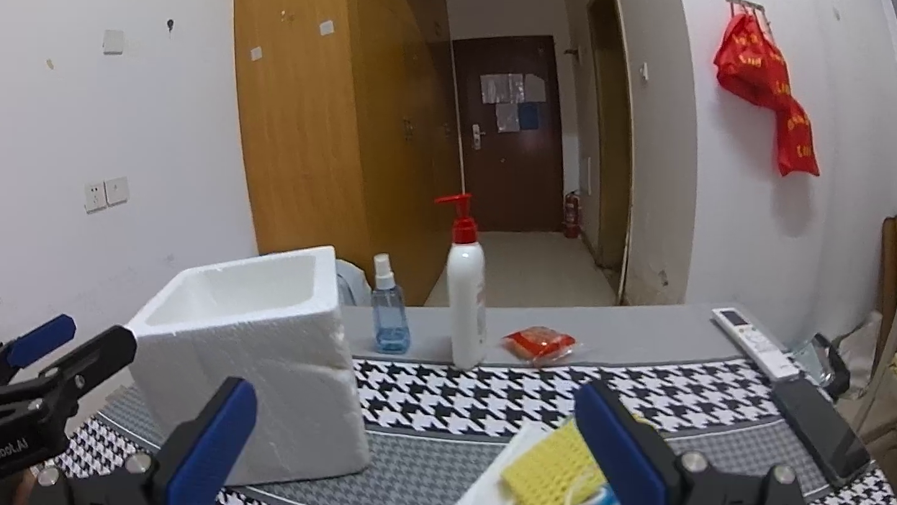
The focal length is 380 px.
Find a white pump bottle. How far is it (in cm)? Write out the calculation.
Position in the image: (466, 305)
Endpoints: (447, 283), (485, 279)
Apparent span = √((485 − 447)² + (283 − 279)²) = 38 px
Physical span ≈ 4.2 cm
Depth = focal length × physical span ÷ apparent span = 380 × 4.2 ÷ 38 = 42.0 cm
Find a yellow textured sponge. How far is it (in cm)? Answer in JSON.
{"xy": [555, 474], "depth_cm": 23.6}
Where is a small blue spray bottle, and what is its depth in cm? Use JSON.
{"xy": [390, 315], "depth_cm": 48.4}
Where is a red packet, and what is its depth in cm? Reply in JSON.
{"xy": [539, 345], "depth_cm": 43.1}
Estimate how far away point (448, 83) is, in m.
3.285
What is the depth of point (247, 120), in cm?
151.5
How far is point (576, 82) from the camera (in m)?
3.061
